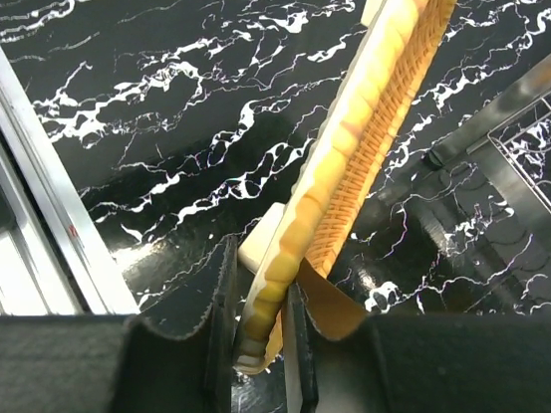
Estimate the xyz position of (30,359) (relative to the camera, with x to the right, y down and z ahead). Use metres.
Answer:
(-0.020, 0.012, 0.031)

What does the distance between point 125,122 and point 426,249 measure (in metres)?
0.315

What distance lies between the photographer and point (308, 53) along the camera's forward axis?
1.417ft

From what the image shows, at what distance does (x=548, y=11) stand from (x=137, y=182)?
576 mm

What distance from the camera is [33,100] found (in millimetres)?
359

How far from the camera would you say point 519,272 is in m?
0.390

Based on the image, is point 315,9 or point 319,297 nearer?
point 319,297

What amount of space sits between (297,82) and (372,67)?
1.115 ft

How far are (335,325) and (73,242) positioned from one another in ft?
1.022

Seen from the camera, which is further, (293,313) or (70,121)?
(70,121)

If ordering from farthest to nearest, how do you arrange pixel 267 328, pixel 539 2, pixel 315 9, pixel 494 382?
pixel 539 2 → pixel 315 9 → pixel 267 328 → pixel 494 382

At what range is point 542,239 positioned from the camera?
0.344 metres

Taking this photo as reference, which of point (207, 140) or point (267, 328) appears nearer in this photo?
point (267, 328)

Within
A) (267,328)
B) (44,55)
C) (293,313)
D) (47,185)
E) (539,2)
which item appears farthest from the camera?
(539,2)

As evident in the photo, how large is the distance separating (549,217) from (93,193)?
392 mm

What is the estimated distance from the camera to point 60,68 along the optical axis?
1.225ft

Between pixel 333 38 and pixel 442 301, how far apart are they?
306 millimetres

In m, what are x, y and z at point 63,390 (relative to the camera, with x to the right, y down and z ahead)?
(-0.016, 0.014, 0.030)

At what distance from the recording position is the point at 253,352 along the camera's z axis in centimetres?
10.6

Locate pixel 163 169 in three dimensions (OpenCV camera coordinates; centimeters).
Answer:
(-10.4, -3.4, 35.9)

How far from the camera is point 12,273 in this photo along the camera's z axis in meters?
0.307

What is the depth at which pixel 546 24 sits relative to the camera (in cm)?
51.8

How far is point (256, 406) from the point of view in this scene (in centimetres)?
31.0
